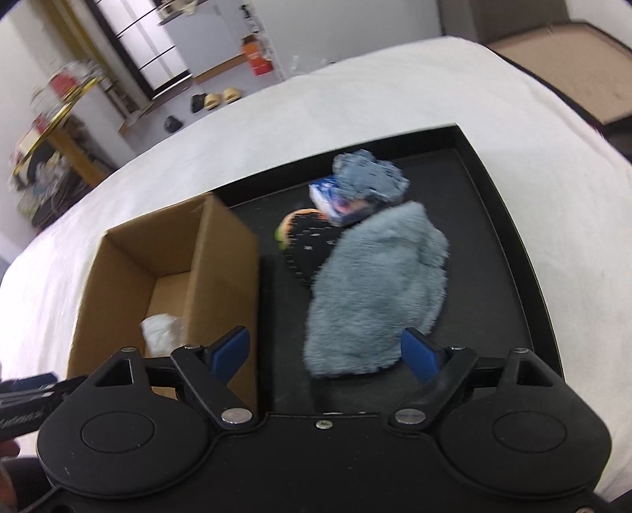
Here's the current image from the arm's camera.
Can you measure the spot at 145,263 to the spot at 245,35 in millimetres? -> 2486
What's the camera's distance to the spot at 245,35 in millimetres? -> 1851
In the actual world, the spot at 87,324 is how far from the spot at 344,216 in millimetres? -> 257
Would you say the spot at 87,324 is behind the spot at 291,40, depth-wise, from the camera's view? True or false? -> false
